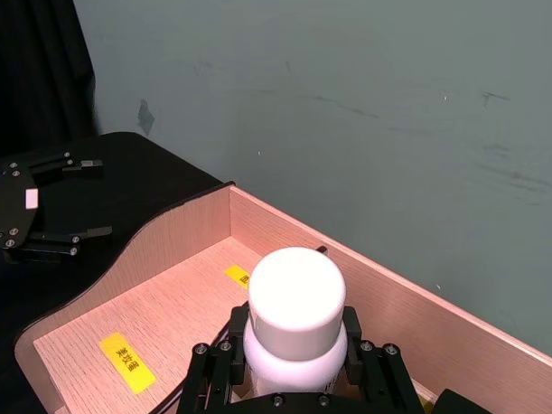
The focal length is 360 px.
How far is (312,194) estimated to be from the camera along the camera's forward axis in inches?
18.77

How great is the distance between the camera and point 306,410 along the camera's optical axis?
0.325ft

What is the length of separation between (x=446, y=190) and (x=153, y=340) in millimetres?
291

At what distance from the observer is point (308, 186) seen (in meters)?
0.475

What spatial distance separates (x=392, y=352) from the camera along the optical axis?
13.5 cm

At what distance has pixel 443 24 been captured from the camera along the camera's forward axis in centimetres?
29.6

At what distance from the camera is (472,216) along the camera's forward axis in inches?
13.28

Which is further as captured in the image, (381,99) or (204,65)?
(204,65)

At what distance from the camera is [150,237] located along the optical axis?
0.886 ft

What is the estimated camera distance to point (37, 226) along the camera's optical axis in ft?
0.906

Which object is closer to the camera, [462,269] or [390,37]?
[390,37]

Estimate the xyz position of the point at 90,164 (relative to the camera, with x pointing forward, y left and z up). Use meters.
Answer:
(0.324, 0.169, 0.039)

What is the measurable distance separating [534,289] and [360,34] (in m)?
0.290

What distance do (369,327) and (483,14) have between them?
256 millimetres

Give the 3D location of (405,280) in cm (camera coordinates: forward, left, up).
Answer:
(22.1, -8.0, -4.6)

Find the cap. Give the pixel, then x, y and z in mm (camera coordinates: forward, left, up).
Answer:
(296, 296), at (119, -7, -30)

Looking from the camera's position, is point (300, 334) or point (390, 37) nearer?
point (300, 334)

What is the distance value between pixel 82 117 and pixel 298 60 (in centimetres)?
67.5
